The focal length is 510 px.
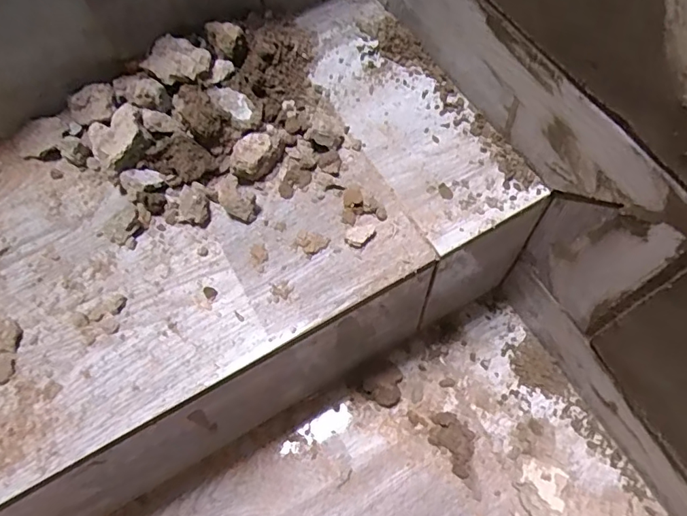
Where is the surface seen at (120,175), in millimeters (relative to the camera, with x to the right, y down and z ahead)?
(-158, -59, 361)

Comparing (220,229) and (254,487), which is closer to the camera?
(220,229)

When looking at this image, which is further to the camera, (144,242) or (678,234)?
(144,242)

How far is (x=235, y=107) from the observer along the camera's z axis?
363mm

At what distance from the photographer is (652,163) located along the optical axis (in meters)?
0.265

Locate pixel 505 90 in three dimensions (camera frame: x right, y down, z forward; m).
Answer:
(0.110, -0.113, 0.346)

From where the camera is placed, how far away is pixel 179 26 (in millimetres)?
407

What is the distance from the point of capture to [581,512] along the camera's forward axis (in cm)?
44.1

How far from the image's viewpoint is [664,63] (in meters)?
0.231

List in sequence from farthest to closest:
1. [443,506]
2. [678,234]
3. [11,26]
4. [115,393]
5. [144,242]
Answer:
[443,506]
[11,26]
[144,242]
[115,393]
[678,234]

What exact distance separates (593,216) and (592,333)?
12.2cm

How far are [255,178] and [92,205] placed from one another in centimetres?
12.3

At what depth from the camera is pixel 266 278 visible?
34.2 cm

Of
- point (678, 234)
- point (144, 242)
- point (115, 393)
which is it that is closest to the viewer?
point (678, 234)

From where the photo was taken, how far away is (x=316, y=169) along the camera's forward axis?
0.370 m

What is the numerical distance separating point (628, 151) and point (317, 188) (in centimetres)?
19.4

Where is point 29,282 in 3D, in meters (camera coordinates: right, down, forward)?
(-0.215, 0.017, 0.349)

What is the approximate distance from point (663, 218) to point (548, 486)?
26.3cm

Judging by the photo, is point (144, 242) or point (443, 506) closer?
point (144, 242)

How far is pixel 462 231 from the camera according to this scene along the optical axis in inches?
13.67

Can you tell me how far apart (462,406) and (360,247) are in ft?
0.739

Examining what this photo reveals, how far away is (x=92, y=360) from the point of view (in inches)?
12.72

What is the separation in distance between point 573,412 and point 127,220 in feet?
1.375
